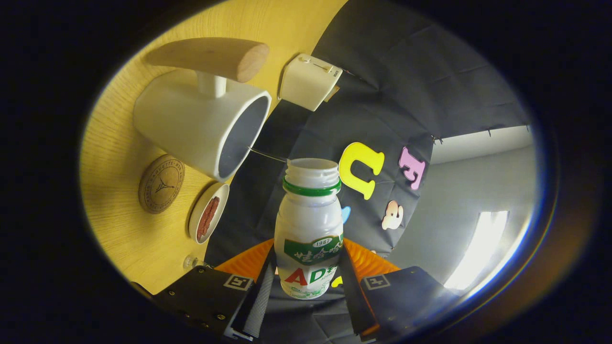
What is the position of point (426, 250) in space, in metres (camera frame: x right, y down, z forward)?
(1.565, 1.106, 1.437)

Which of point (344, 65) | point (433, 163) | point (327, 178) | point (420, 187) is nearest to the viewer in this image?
point (327, 178)

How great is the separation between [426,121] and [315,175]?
1.519 m

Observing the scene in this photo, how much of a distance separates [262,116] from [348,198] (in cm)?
83.7

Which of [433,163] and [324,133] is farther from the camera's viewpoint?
[433,163]

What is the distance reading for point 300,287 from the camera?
10.8 centimetres

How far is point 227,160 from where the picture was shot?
0.115 metres

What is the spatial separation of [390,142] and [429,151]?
595mm

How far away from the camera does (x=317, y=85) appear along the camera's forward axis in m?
0.393

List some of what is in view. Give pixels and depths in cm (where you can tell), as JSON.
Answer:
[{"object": "small white bottle", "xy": [308, 229], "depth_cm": 9.5}, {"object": "small white dish", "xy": [221, 198], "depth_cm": 37.9}, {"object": "round cork coaster", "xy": [161, 183]}, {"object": "wooden handle", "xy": [210, 57]}, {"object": "yellow wooden table", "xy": [119, 234]}, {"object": "small clear knob", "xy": [190, 262]}]

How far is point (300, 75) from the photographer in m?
0.357

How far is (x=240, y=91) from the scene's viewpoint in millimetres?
70

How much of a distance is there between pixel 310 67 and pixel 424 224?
2.368 m

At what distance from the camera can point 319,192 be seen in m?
0.095

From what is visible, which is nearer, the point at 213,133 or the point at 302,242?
the point at 213,133

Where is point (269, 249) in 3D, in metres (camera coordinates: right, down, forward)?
(-0.033, 0.068, 0.116)

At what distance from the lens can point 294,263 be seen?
4.00 inches

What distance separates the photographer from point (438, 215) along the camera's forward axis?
5.099ft
